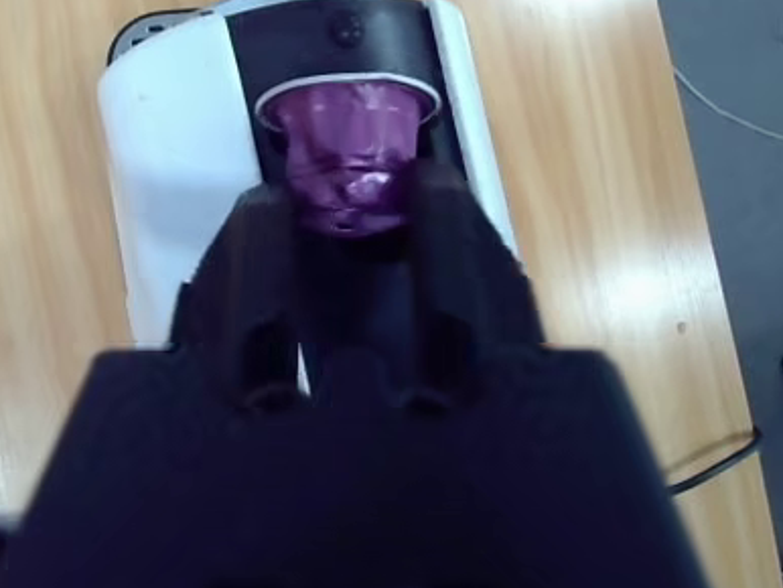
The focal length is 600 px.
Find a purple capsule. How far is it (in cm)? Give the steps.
Position in the image: (343, 157)
Edge pixels: (347, 82), (347, 238)
Apparent span = 238 - 82 = 156 px
True span: about 3.0 cm
Depth = focal length * true span / apparent span = 600 * 3.0 / 156 = 11.5 cm
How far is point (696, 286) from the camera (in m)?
0.462
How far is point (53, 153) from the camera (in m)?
0.308
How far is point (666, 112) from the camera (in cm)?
47.0
